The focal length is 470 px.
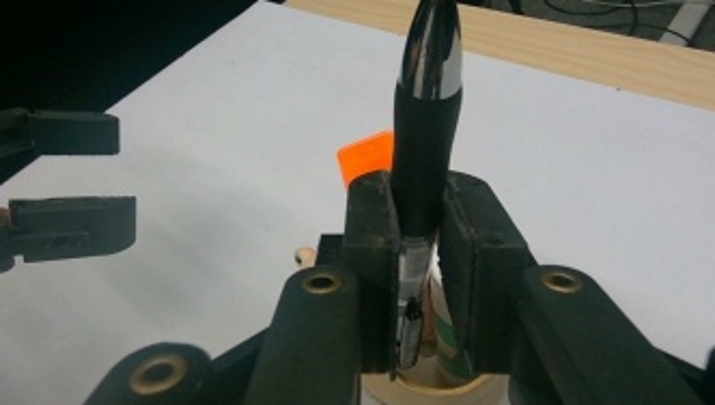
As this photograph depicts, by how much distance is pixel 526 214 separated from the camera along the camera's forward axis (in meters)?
0.283

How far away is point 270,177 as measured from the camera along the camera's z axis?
13.80 inches

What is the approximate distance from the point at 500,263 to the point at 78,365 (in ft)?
0.961

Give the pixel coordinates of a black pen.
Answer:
(421, 141)

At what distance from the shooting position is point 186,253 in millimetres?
321

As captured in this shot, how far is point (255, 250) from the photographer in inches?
12.20

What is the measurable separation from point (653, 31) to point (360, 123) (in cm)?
130.2

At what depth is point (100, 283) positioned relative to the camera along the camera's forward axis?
1.048 feet

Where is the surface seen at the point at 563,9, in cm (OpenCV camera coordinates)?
(64.8, -60.7, 142.0)

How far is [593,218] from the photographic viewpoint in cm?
27.1

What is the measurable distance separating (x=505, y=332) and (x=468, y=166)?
0.250 metres

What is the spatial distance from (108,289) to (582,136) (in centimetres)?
33.2

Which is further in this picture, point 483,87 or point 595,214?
point 483,87

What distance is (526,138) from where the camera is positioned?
0.321 meters

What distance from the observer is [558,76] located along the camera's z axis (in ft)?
1.160

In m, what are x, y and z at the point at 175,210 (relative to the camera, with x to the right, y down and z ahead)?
(-0.133, 0.005, 0.349)

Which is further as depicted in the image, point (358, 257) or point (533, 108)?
point (533, 108)

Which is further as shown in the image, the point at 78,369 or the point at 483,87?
the point at 483,87
